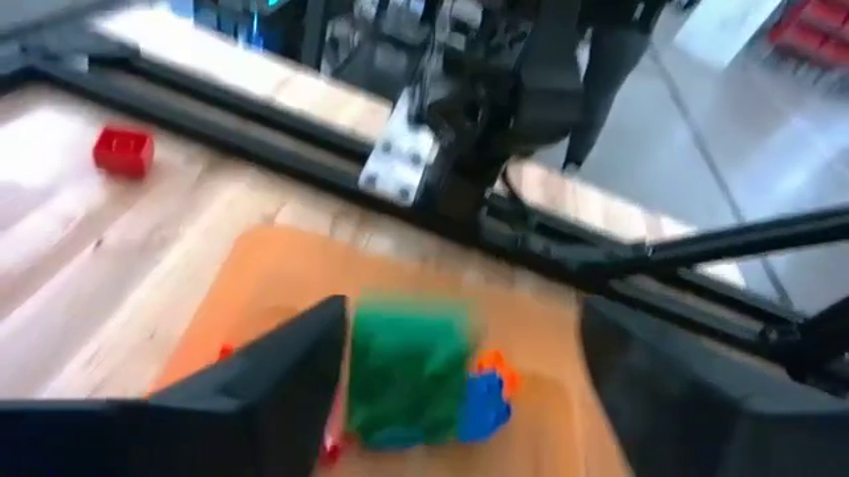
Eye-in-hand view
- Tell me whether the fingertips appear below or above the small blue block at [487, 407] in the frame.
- Above
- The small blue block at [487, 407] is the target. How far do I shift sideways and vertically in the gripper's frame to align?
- 24 millimetres to the right and 119 millimetres down
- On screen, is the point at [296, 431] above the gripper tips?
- No
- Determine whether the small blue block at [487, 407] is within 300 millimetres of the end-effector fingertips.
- Yes
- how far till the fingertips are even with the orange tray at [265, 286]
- ~179 millimetres
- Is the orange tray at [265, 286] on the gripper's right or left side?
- Left
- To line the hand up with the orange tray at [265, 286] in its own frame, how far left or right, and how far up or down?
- 125 millimetres to the left and 78 millimetres down
